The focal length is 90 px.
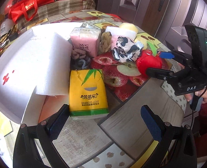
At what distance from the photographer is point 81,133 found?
0.11 m

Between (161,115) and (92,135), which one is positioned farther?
(161,115)

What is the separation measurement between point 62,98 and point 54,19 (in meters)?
0.53

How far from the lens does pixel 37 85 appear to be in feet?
0.28

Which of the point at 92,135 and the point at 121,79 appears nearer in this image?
the point at 92,135

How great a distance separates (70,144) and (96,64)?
6.25 inches

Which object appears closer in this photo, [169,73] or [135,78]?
[169,73]

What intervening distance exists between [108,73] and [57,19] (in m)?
0.50

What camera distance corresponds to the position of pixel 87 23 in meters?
0.32

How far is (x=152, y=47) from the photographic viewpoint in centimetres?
16.2

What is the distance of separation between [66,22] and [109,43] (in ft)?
0.66

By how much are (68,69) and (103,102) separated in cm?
7.7

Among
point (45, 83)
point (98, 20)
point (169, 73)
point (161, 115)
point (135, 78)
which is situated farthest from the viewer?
point (98, 20)

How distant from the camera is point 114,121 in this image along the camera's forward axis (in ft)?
0.40

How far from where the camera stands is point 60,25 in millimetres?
240

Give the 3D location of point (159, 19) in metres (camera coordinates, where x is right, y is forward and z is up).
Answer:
(0.339, 0.324, 0.396)

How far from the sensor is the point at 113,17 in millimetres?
421

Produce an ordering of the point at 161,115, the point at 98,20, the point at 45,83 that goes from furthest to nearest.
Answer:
the point at 98,20 → the point at 161,115 → the point at 45,83

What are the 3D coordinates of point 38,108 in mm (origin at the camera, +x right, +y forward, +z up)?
(-102, 100, -38)

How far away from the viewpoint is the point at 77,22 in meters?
0.22

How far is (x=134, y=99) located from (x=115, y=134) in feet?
0.23

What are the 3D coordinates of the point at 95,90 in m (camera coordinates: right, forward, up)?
(-0.010, 0.117, -0.008)

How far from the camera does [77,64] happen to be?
0.15 m
